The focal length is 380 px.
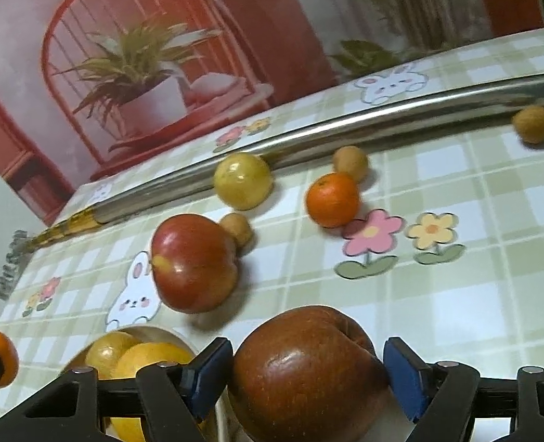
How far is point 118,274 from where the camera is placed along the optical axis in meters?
0.374

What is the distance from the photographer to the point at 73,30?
0.611 metres

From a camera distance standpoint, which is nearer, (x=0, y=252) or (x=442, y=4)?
(x=442, y=4)

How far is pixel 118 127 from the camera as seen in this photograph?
75.9 cm

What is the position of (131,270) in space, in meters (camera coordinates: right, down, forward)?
(-0.141, 0.047, 0.367)

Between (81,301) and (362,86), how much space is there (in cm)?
39.0

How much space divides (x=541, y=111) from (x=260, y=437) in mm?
255

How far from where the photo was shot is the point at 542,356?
133mm

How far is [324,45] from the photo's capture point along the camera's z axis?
24.03 inches

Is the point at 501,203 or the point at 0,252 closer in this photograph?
the point at 501,203

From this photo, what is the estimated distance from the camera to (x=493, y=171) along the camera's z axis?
0.741ft

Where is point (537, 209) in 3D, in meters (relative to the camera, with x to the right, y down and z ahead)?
(0.153, -0.010, 0.187)

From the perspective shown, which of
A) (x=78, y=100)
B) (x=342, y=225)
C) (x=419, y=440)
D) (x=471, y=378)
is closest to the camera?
(x=419, y=440)

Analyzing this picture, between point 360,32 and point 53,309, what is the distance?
1.997ft

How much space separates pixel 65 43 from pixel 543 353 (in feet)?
2.736

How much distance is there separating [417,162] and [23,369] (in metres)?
0.457

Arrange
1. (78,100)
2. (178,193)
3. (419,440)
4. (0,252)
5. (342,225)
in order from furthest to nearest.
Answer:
(0,252) > (78,100) > (178,193) > (342,225) > (419,440)

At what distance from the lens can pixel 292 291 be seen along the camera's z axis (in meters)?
0.244

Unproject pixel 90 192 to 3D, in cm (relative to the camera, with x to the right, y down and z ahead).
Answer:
(-33.2, -5.7, 65.4)

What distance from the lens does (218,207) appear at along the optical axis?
365 millimetres

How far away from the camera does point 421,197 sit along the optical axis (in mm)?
243

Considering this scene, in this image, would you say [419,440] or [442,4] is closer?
[419,440]

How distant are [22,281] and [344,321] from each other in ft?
1.991
